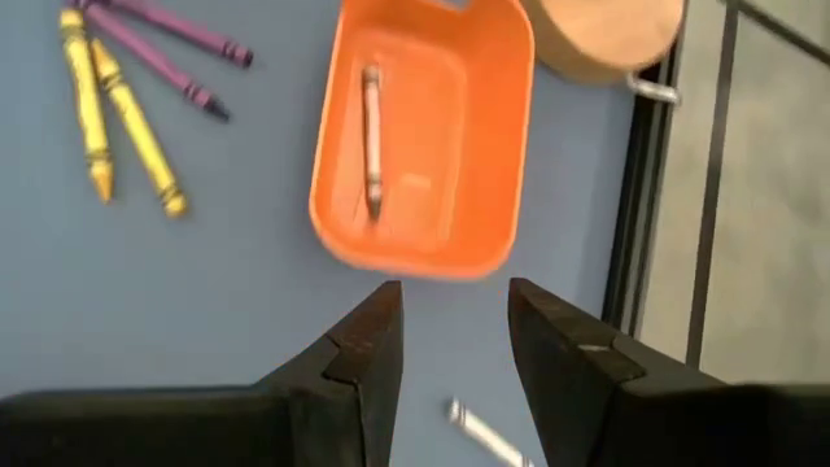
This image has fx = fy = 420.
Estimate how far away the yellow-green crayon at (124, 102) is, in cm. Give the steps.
Physical size ≈ 9.4 cm
Edge pixels: (92, 40), (181, 214)
Size in the image = sqrt((181 - 92)^2 + (214 - 40)^2) = 195 px
Depth = focal length * physical size / size in the image = 420 * 9.4 / 195 = 20.2 cm
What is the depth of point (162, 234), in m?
0.215
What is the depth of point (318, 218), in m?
0.187
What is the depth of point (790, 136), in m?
1.755
